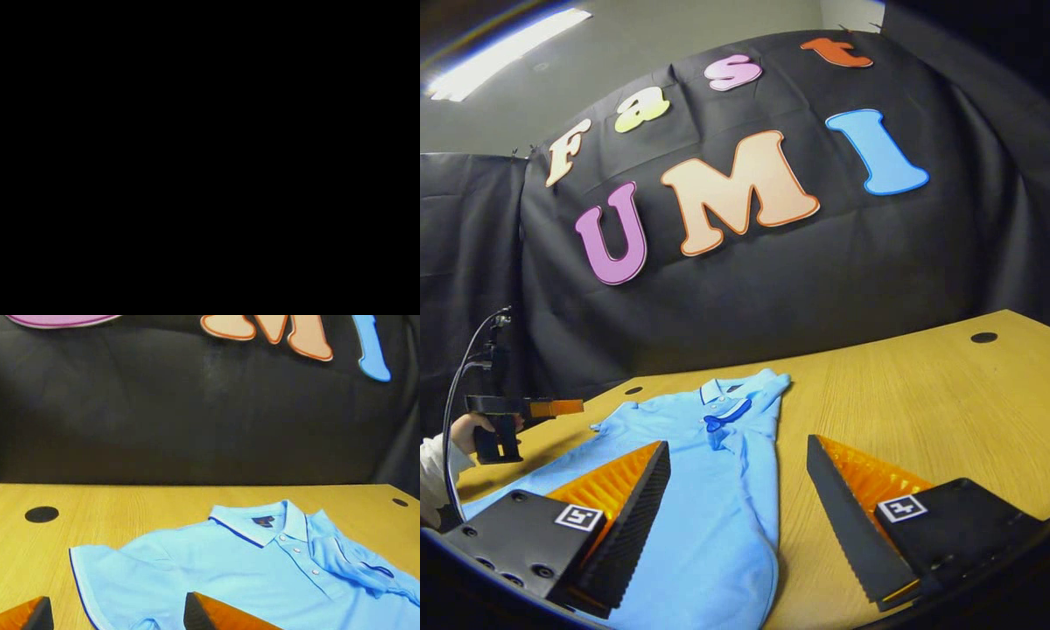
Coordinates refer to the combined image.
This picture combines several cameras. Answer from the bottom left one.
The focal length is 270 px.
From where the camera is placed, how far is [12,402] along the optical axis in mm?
357

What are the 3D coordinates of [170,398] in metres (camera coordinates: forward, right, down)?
(0.455, -0.064, -0.150)

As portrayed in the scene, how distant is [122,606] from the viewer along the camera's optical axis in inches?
7.71

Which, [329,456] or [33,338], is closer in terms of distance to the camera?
[33,338]

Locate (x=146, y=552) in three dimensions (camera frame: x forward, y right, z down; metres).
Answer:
(0.292, -0.070, 0.106)

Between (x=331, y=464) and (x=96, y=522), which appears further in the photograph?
(x=331, y=464)

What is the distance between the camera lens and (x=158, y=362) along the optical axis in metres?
0.423

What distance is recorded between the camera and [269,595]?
245 mm

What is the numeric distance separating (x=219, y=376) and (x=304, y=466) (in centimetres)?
30.8

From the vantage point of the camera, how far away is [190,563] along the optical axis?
0.288 m

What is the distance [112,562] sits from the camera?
253mm

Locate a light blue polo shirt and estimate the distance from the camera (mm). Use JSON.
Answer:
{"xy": [281, 573], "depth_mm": 287}

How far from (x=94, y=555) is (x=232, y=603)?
0.158 m

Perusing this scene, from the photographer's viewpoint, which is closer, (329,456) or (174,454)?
(174,454)

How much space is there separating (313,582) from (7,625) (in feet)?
0.965

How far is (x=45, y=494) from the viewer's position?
392mm

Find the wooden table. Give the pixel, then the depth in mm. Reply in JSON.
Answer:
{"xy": [6, 540], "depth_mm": 243}

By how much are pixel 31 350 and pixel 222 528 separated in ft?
1.511

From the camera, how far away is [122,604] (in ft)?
0.649
